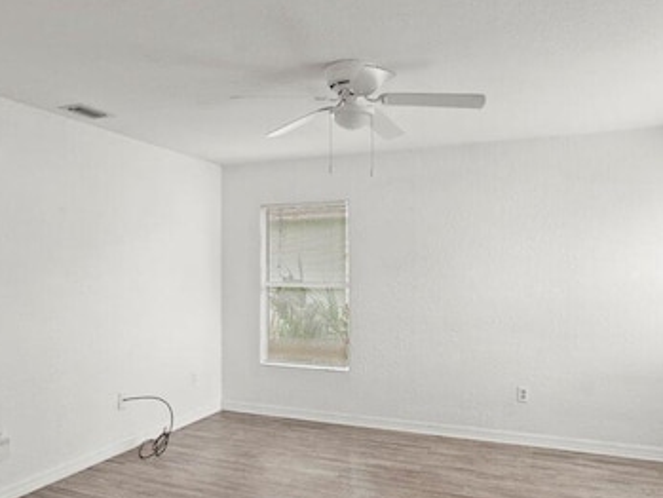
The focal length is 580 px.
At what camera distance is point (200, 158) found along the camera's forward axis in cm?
542

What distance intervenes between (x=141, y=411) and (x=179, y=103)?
252 centimetres

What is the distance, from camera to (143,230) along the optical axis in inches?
184

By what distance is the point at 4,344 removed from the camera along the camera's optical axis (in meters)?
3.36

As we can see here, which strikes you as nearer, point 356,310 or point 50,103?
point 50,103

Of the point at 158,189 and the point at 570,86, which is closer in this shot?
the point at 570,86

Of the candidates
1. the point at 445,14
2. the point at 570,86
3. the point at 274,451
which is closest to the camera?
the point at 445,14

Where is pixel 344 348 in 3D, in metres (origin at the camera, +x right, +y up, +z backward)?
(0.11, -0.94, -5.42)

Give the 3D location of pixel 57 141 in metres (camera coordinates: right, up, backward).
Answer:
(-1.86, 0.73, -3.81)

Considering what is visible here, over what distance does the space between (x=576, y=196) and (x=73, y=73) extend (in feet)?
12.3

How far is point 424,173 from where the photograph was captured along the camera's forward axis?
5116 millimetres

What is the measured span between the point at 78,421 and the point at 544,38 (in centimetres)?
370

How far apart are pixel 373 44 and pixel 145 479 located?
3.07 meters

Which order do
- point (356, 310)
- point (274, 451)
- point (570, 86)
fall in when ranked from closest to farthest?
point (570, 86)
point (274, 451)
point (356, 310)

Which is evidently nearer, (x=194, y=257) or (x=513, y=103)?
(x=513, y=103)

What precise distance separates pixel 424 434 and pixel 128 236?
300 centimetres

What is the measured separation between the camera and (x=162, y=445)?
4.48 metres

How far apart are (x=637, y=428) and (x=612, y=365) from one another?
488 millimetres

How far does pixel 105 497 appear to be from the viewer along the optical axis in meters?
3.44

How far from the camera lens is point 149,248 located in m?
4.73

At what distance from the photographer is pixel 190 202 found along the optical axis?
531 centimetres

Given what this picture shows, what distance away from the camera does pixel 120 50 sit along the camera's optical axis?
2.70 meters

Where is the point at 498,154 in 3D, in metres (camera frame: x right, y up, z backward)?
(1.37, 0.77, -4.91)
